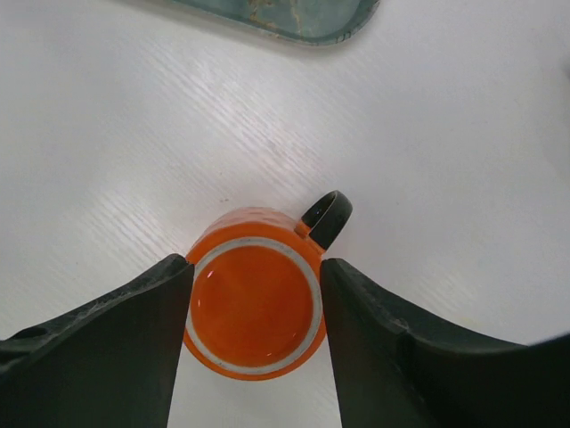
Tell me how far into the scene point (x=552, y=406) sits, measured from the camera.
0.039 metres.
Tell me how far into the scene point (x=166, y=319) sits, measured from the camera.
0.107 metres.
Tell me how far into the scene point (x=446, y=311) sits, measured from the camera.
0.286 metres.
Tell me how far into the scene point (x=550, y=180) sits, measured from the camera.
0.283 metres.
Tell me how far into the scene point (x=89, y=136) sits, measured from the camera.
0.258 metres.
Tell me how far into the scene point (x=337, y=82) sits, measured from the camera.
0.267 metres.
